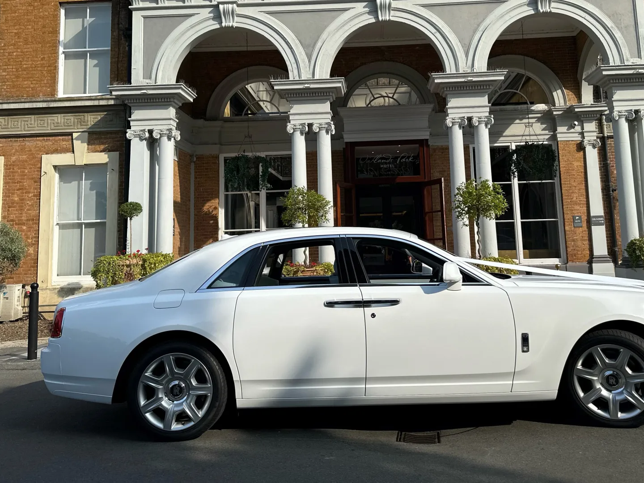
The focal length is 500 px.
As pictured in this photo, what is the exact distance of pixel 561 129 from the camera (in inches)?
543

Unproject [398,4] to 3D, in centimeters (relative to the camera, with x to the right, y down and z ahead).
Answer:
(177, -545, 1143)

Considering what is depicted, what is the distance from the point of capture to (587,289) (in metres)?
3.69

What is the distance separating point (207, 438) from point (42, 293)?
10.9 m

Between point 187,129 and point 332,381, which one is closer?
point 332,381

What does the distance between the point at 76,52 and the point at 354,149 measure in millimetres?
7739

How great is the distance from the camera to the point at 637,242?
10205 mm

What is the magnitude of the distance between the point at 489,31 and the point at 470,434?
33.2ft

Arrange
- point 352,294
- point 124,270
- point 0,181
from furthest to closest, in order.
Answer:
point 0,181
point 124,270
point 352,294

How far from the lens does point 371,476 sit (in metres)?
3.04

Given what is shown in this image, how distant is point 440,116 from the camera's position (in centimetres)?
1393

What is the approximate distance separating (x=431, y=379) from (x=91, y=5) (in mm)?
14253

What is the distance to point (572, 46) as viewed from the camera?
13974mm

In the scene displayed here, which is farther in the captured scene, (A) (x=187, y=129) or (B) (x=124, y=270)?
(A) (x=187, y=129)

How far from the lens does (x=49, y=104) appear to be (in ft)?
43.5

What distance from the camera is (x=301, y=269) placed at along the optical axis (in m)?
9.10

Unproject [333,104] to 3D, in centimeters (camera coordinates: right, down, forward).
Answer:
(34, -392, 1435)

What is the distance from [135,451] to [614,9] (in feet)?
42.3

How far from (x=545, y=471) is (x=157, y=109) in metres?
11.2

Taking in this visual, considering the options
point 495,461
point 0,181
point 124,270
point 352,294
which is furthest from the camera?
point 0,181

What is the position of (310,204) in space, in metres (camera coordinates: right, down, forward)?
(-0.23, -0.78, 10.67)

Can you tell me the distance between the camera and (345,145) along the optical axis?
557 inches

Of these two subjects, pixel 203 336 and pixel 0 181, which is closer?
pixel 203 336
